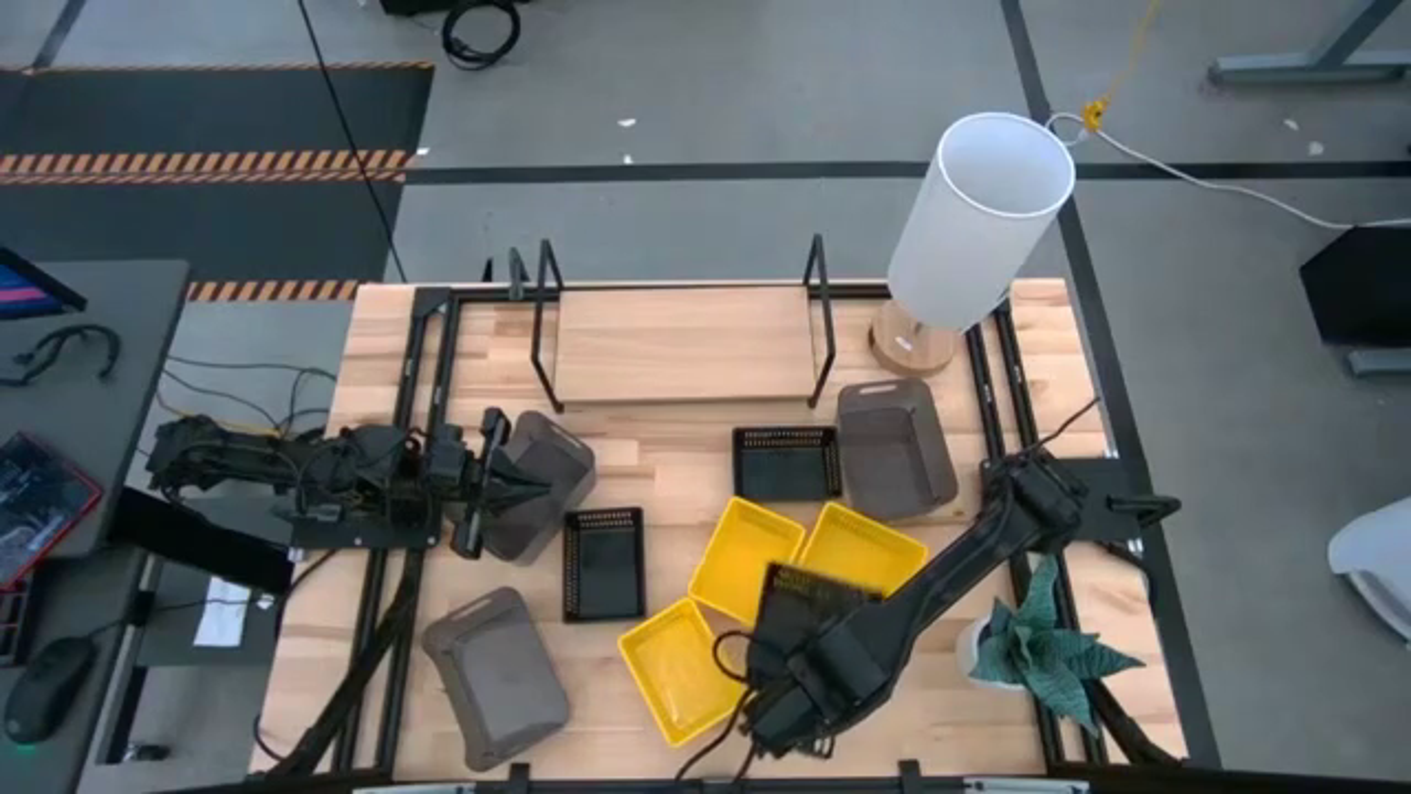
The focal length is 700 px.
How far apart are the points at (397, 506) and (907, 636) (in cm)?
66.0
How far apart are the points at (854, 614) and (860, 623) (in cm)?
0.9
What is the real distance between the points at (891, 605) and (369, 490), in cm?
62.8
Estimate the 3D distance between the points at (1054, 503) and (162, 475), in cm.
101.9
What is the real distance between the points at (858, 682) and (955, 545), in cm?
14.5
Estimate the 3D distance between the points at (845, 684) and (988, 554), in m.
0.17
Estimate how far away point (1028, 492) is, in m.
0.68
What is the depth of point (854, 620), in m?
0.60
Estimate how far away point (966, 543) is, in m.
0.62
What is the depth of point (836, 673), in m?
0.59
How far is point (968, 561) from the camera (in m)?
0.61
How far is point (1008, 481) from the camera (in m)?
0.65
